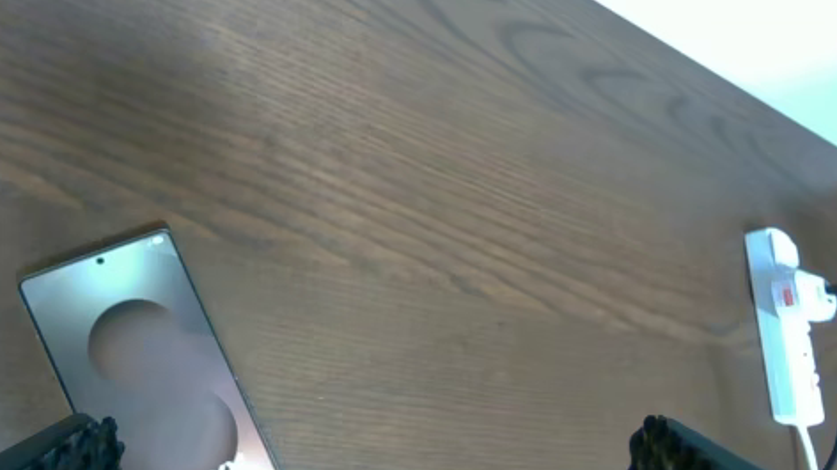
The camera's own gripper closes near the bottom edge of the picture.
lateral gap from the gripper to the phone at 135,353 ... 12 centimetres left
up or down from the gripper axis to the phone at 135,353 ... down
